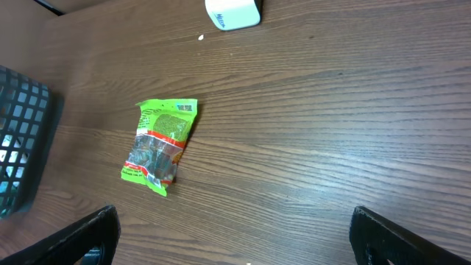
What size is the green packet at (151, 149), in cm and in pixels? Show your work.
Real span ≈ 16.7 cm
Edges: (140, 183), (169, 99)
Apparent span = √((169 - 140)² + (183 - 99)²) = 89 px
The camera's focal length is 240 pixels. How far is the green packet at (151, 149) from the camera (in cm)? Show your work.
Distance from the camera = focal length · real span / apparent span = 240 · 16.7 / 89 = 45.0 cm
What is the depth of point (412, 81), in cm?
29.9
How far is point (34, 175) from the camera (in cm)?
61.9
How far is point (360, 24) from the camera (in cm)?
34.6
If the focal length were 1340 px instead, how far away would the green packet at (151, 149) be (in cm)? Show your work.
Distance from the camera = focal length · real span / apparent span = 1340 · 16.7 / 89 = 251.4 cm
